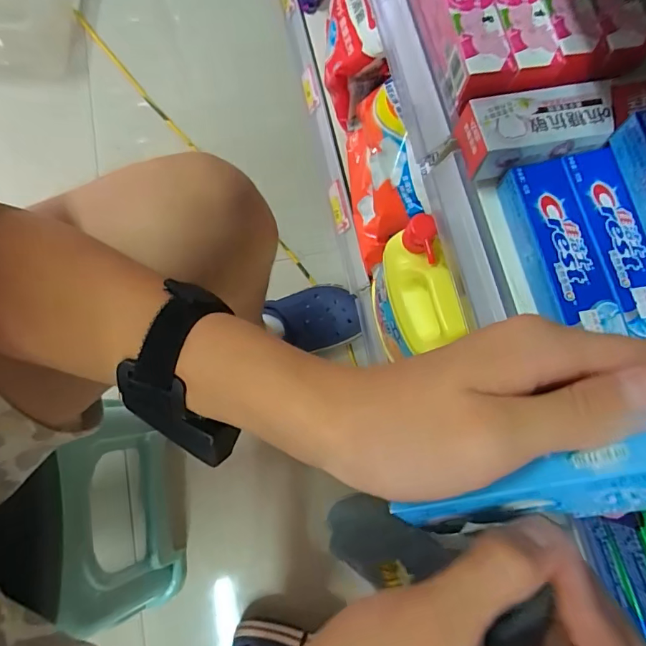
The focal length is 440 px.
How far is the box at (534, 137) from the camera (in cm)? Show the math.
Opposite edges: (457, 143), (614, 118)
Physical size ≈ 12.2 cm
Apparent size = sqrt((614 - 457)^2 + (143 - 118)^2) = 159 px
Depth = focal length * physical size / apparent size = 440 * 12.2 / 159 = 33.8 cm
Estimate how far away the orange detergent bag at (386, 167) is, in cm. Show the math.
Opposite edges: (391, 81), (369, 276)
Physical size ≈ 28.4 cm
Apparent size = sqrt((391 - 369)^2 + (276 - 81)^2) = 196 px
Depth = focal length * physical size / apparent size = 440 * 28.4 / 196 = 63.8 cm
